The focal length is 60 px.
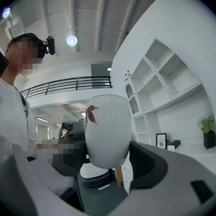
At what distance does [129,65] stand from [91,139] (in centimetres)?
174.5

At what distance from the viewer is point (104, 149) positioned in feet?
0.252

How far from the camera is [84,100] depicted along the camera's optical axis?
2.380 meters

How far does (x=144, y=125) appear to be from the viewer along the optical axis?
1.005 m

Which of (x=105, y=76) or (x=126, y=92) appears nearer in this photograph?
(x=126, y=92)

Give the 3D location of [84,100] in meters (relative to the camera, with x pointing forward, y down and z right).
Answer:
(2.415, -0.292, -0.939)

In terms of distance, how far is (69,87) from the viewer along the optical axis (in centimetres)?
266.2

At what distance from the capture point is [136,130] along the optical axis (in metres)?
0.958

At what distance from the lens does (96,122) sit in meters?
0.083

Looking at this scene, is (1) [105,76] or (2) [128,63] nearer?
(2) [128,63]

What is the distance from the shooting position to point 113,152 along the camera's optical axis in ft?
0.254

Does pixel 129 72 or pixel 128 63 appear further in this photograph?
pixel 128 63

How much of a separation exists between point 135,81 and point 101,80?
2.392 metres

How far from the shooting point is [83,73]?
318.8cm

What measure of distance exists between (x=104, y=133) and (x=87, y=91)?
103.24 inches

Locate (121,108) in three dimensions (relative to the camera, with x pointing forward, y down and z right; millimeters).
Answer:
(90, 0, 20)

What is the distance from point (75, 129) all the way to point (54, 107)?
3878 mm
